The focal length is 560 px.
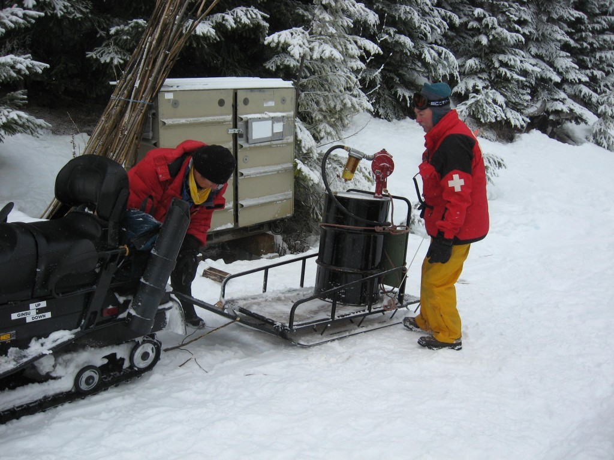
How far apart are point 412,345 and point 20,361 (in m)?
2.89

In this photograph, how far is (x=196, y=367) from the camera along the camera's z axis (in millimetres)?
3994

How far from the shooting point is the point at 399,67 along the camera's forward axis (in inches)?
498

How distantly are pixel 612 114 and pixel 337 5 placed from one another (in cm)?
1088

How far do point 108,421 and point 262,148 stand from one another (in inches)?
181

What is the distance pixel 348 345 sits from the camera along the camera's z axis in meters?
4.49

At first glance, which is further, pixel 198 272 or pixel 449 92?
pixel 198 272

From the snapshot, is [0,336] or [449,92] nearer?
[0,336]

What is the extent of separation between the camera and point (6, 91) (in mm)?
9742

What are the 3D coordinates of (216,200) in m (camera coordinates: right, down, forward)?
(-0.70, -0.23, 4.33)

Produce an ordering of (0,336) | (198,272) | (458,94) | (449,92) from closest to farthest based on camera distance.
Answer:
(0,336)
(449,92)
(198,272)
(458,94)

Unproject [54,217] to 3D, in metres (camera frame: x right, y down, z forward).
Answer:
(-1.64, -0.08, 3.64)

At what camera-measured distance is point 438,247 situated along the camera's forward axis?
4.36 m

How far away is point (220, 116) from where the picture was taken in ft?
21.9

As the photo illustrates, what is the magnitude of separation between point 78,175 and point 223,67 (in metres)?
6.29

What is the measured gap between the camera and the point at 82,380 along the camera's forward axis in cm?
339

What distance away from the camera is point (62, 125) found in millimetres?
9539

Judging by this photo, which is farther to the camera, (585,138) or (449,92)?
(585,138)

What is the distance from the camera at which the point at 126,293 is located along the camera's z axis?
12.1 ft

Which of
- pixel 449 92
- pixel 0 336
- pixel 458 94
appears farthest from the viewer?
pixel 458 94

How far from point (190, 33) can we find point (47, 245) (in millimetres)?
4273

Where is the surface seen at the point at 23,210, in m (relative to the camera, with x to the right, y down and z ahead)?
(-3.63, -0.25, 7.18)

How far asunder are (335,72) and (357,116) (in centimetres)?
409
